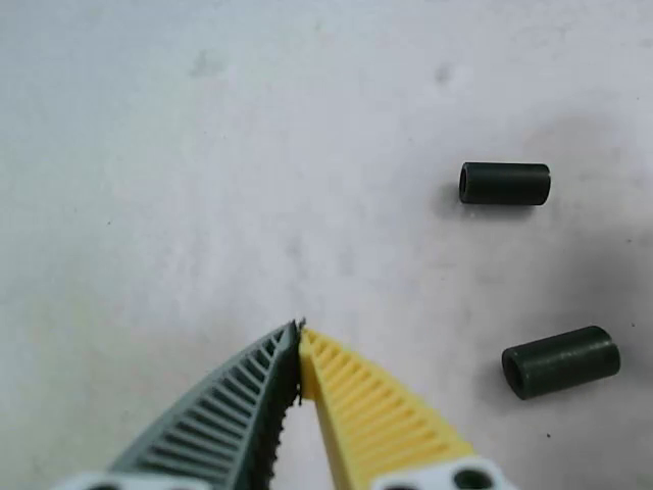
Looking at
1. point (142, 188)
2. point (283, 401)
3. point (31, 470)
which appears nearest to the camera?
point (283, 401)

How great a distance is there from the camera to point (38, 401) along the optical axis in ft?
0.654

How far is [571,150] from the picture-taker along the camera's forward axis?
0.743ft

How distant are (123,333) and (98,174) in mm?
101

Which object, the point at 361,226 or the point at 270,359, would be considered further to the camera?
the point at 361,226

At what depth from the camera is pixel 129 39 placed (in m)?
0.313

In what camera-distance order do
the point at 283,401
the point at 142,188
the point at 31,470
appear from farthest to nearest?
the point at 142,188 → the point at 31,470 → the point at 283,401

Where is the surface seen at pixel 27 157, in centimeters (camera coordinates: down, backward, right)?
(-5.3, -27.0, -17.6)

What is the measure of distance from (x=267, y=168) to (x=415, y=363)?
0.126 meters

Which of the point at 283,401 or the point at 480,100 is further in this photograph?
the point at 480,100

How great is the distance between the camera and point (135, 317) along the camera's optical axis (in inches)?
8.33

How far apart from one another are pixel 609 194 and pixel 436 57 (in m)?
0.125

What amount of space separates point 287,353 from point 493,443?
0.095m

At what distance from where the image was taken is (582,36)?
0.860ft

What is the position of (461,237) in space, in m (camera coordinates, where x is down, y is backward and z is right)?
(-0.005, -0.209, 0.061)

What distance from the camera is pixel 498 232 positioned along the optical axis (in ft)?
0.681

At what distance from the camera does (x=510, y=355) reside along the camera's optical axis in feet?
0.565

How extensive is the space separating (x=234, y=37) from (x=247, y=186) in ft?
0.393

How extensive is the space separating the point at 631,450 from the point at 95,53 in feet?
1.187

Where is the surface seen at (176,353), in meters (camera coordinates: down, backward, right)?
(0.046, -0.201, -0.066)

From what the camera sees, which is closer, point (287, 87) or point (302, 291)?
point (302, 291)

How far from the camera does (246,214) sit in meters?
0.232

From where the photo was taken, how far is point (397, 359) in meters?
0.189
